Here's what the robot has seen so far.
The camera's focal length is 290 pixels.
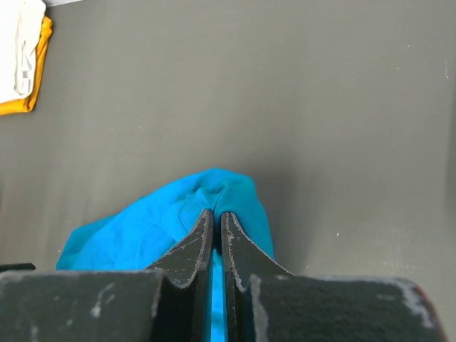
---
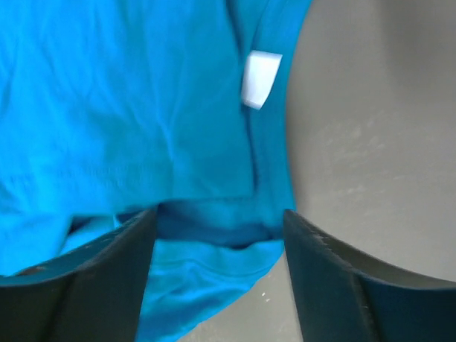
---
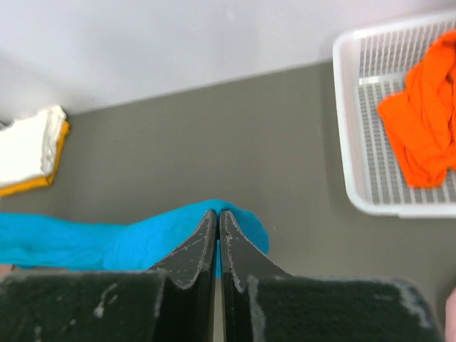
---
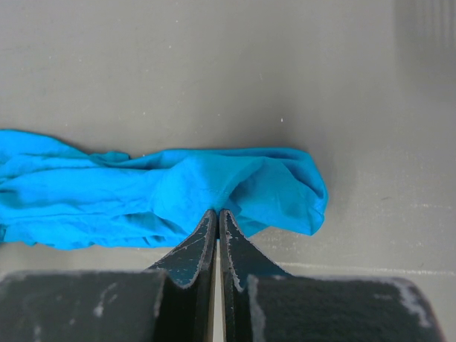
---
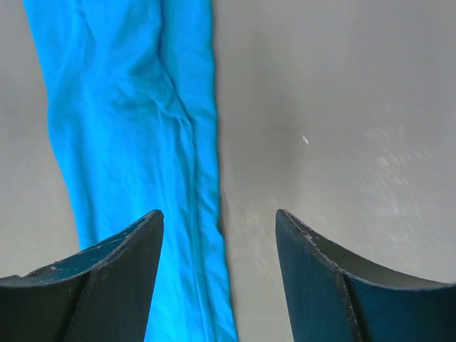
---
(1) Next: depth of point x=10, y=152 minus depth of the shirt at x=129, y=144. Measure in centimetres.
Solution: Point x=10, y=152 is more remote from the camera than the shirt at x=129, y=144 by 6.5 cm.
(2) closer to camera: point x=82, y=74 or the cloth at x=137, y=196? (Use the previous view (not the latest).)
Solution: Between the cloth at x=137, y=196 and point x=82, y=74, the nearer to the camera turns out to be the cloth at x=137, y=196.
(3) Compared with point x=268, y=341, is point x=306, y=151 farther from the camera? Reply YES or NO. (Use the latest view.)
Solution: NO
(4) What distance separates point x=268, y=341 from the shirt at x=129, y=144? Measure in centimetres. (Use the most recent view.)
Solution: The distance from point x=268, y=341 to the shirt at x=129, y=144 is 20.6 cm.
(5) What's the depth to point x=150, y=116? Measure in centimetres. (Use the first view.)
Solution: Relative to the camera, point x=150, y=116 sits at a depth of 46.0 cm.
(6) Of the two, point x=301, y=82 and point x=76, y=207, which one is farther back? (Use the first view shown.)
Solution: Checking point x=301, y=82 against point x=76, y=207, the farther from the camera turns out to be point x=76, y=207.
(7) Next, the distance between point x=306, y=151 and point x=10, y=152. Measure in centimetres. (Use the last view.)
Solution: From point x=306, y=151 to point x=10, y=152 it is 29.6 cm.
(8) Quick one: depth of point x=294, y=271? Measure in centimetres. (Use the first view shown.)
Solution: Point x=294, y=271 has a depth from the camera of 34.4 cm.
